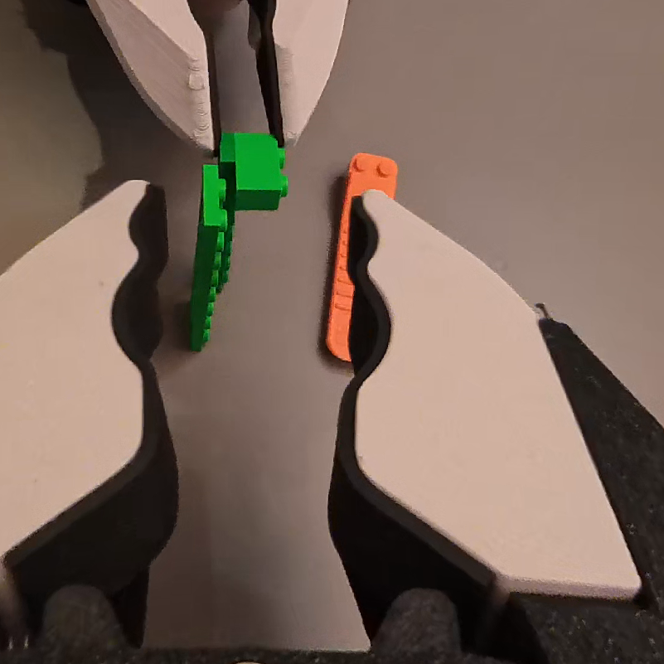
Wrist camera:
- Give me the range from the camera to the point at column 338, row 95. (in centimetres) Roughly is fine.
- 24 cm
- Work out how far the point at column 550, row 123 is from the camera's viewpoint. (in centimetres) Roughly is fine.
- 26 cm
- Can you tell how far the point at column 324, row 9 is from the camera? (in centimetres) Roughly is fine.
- 14 cm
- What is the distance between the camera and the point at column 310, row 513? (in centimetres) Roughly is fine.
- 18 cm
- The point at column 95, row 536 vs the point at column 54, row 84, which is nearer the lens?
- The point at column 95, row 536
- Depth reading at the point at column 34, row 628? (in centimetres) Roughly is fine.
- 7 cm
